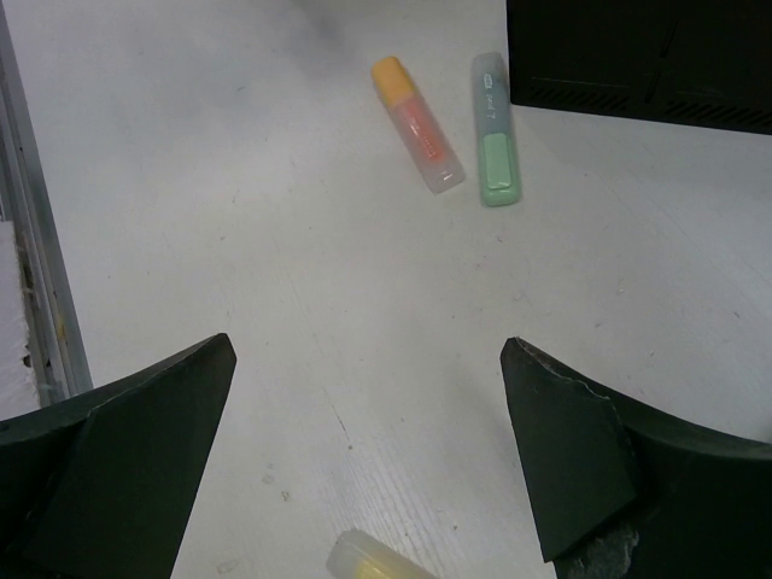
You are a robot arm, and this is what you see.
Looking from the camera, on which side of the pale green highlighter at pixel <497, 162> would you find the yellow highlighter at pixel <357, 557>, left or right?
left
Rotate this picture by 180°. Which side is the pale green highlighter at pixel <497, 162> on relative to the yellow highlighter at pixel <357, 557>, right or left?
left
